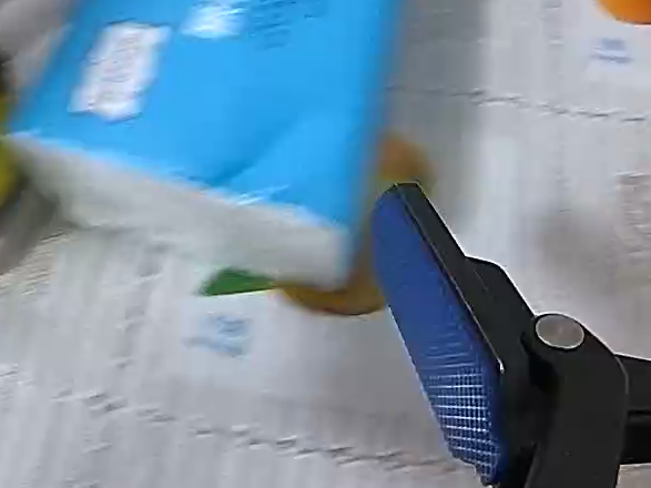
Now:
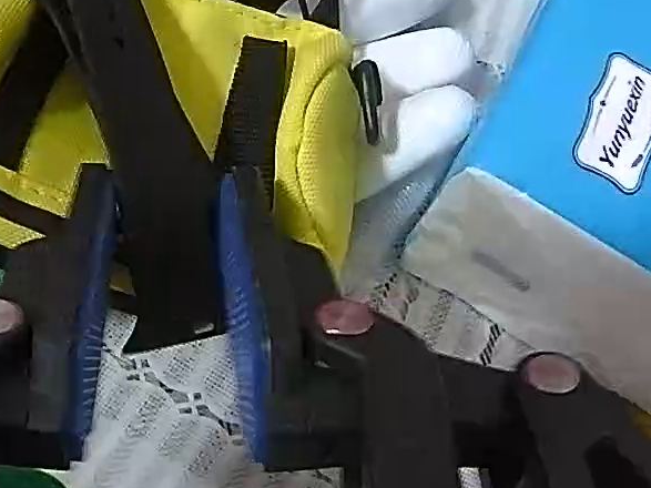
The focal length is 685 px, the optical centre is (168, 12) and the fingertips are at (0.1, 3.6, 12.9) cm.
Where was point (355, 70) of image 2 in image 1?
out of view
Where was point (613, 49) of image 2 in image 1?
[114, 19]
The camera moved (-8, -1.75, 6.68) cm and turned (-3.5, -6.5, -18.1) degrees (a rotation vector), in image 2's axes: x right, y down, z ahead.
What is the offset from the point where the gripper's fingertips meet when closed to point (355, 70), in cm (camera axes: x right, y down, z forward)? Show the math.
In image 1: out of view, so can't triangulate
Depth by eye ≈ 15.0 cm
Right of the camera = (x − centre x) × depth ÷ focal length = (355 − 168) × 15.0 ÷ 685 = 4.1 cm
Down from the camera = (y − centre y) × depth ÷ focal length = (70 − 12) × 15.0 ÷ 685 = 1.3 cm
Offset = (right, down, depth) − fingertips = (4.1, 1.3, 15.0) − (0.1, 3.6, 12.9) = (4.0, -2.3, 2.1) cm
Between the fingers? no
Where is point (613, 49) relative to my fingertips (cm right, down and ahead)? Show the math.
In image 1: (114, 19)
Lens distortion: too large to triangulate
Depth by eye ≈ 11.5 cm
Right of the camera ≈ 8.8 cm
Down from the camera ≈ 0.7 cm
Offset = (right, down, depth) − fingertips = (8.8, 0.7, 11.5) − (0.1, 3.6, 12.9) = (8.7, -2.9, -1.4) cm
Between the fingers? no
